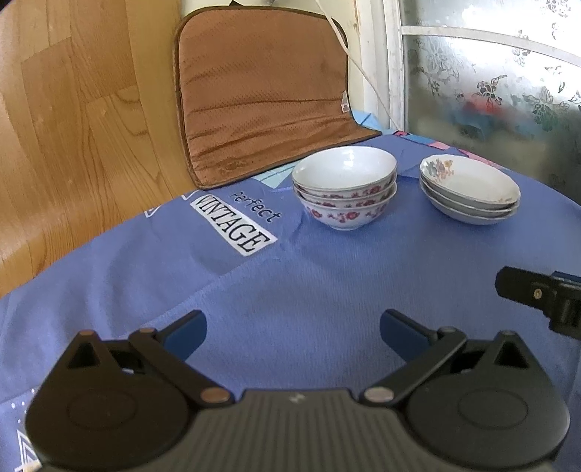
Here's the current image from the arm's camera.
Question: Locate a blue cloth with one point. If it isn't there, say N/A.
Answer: (290, 282)

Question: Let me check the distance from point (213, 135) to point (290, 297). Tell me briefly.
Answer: Roughly 335 mm in a straight line.

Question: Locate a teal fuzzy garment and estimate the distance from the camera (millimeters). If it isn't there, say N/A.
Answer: N/A

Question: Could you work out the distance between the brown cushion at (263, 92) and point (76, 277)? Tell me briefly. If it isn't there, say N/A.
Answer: Just about 398 mm.

